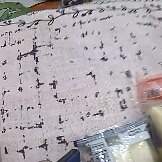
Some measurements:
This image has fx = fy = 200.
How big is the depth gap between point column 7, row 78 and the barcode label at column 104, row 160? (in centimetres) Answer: about 8 centimeters
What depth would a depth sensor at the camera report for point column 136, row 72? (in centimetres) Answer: about 21 centimeters
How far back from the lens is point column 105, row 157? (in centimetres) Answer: about 14 centimeters
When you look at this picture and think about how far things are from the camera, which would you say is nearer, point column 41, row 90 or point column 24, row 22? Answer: point column 41, row 90
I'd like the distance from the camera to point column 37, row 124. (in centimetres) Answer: about 19 centimeters
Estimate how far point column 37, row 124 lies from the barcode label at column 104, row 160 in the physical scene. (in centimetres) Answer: about 8 centimeters
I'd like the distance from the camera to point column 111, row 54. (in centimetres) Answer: about 23 centimeters
